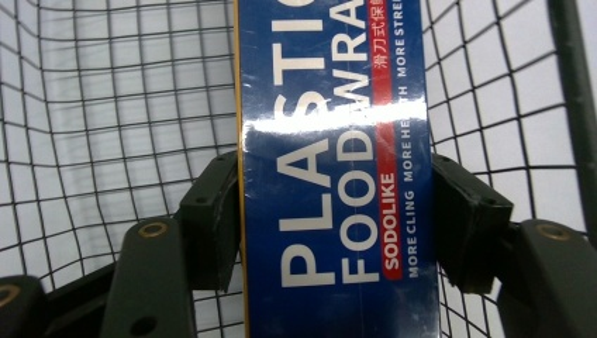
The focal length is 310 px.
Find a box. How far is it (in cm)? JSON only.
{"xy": [338, 259], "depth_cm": 7.3}
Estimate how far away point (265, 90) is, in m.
0.076
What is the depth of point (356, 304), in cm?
7.2
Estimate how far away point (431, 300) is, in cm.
7.3
